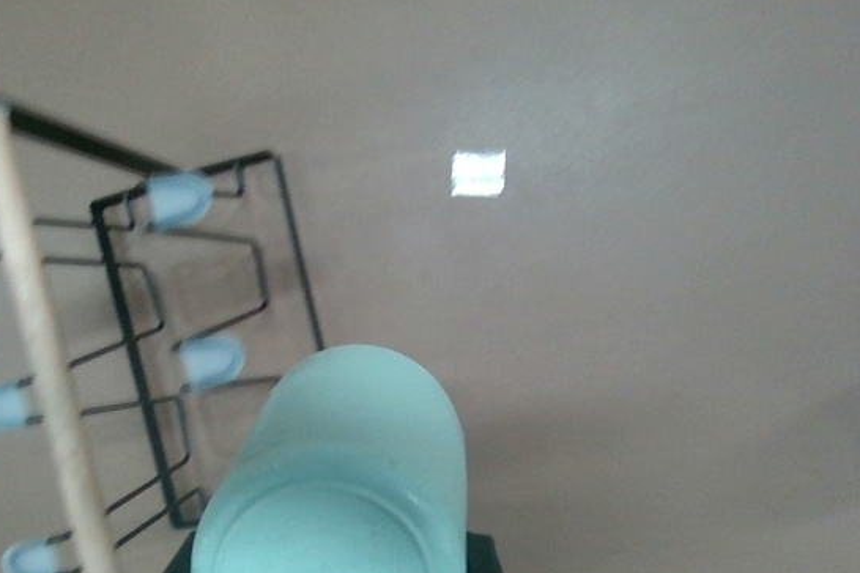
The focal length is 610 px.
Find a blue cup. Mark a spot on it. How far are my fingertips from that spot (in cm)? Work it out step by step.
Where the fingertips would meet: pixel (345, 562), depth ≈ 16.4 cm
Blue cup: pixel (329, 550), depth ≈ 11.6 cm
Forward = object depth - fingertip depth = 11.6 - 16.4 = -4.8 cm
Right of the fingertips ≈ 0.0 cm
Down from the fingertips ≈ -2.0 cm
Distance = √(forward² + right² + down²) = √((-4.8)² + 0.0² + (-2.0)²) = 5.2 cm
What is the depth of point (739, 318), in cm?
35.5
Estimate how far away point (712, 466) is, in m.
0.365
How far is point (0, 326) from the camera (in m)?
0.427
